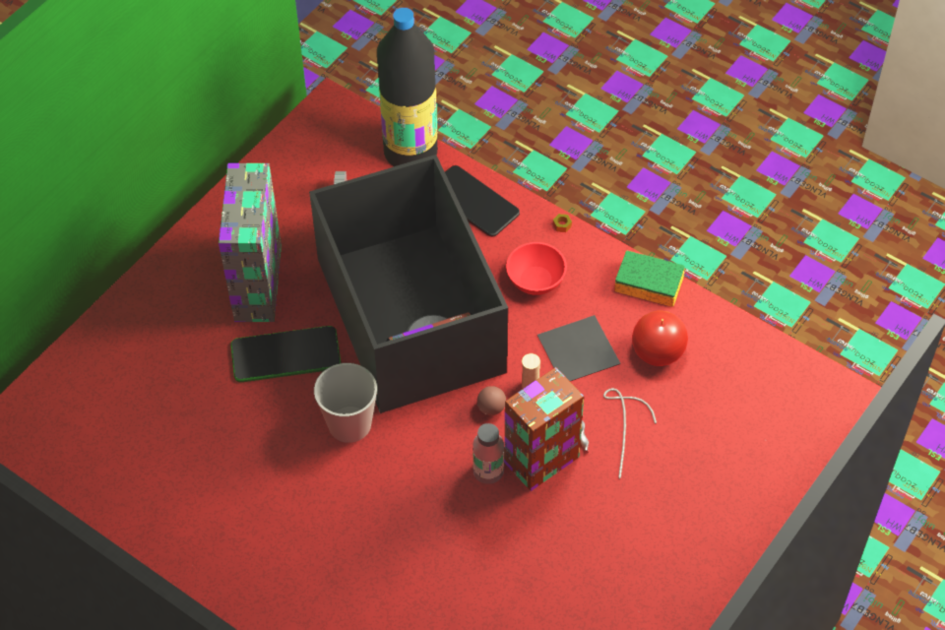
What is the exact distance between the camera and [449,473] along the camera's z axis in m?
2.648

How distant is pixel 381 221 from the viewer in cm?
283.9

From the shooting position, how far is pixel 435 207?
9.379 ft

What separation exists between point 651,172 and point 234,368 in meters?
1.431

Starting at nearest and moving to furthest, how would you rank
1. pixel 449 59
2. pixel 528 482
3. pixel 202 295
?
pixel 528 482 < pixel 202 295 < pixel 449 59

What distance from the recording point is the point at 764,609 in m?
2.456

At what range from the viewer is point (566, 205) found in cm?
386.5

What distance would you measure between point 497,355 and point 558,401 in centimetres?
20.2

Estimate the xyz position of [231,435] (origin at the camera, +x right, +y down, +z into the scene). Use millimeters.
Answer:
(-351, 176, 2688)

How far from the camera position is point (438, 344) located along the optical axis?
8.581 feet

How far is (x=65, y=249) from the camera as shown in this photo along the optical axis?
9.181 feet

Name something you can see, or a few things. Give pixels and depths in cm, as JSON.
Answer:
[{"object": "ball", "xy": [491, 401], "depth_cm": 267.2}, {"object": "bottle", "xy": [407, 92], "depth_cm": 281.2}]

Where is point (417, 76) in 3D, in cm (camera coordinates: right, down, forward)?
(-8.3, -36.1, 279.0)

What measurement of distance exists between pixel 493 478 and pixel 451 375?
170 mm

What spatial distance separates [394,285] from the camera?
2835 millimetres

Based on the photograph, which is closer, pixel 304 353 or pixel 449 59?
pixel 304 353

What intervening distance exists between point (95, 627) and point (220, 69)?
2.978ft

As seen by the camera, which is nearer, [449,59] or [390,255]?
[390,255]
